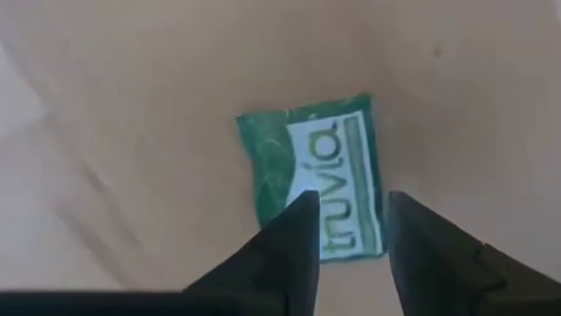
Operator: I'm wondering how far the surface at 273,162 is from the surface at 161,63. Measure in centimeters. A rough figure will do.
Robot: Around 4 cm
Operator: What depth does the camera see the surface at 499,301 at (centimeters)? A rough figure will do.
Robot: Around 5 cm
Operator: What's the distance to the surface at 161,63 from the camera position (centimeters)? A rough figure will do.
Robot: Around 12 cm
